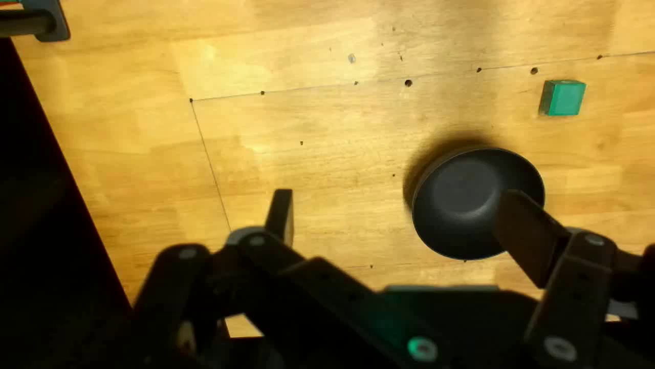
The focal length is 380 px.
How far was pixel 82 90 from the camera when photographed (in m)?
0.525

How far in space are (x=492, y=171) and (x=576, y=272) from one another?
443 millimetres

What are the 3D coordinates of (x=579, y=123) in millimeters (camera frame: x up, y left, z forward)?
(83, -330, 497)

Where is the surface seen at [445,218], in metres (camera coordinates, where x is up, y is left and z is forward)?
(-0.046, -0.166, 0.540)

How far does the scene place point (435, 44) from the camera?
474 millimetres

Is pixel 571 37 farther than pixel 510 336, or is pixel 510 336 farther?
pixel 571 37

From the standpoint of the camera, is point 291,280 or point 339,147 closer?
point 291,280

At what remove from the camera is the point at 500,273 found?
0.589 m

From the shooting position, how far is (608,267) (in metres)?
0.102

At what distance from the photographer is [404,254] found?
0.591 m

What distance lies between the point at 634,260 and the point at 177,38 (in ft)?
1.717

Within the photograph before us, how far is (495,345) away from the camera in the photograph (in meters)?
0.080

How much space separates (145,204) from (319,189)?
0.277 metres

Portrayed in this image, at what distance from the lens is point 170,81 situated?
51.3cm

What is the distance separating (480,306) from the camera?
9.1 centimetres

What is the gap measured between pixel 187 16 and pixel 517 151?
47.4 centimetres

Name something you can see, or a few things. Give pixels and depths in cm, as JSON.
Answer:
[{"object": "green block", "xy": [565, 99], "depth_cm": 47.0}, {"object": "black bowl", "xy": [463, 186], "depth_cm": 52.3}]
